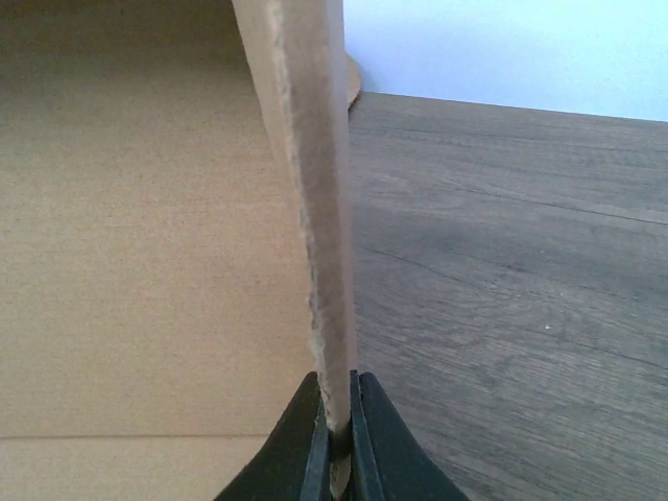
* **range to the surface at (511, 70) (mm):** 422
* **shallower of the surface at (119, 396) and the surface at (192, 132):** surface at (192, 132)
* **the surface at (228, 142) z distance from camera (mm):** 115
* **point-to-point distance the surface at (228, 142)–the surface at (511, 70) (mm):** 407
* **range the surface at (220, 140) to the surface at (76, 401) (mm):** 108
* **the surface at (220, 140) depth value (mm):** 116
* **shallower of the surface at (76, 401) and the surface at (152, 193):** surface at (152, 193)
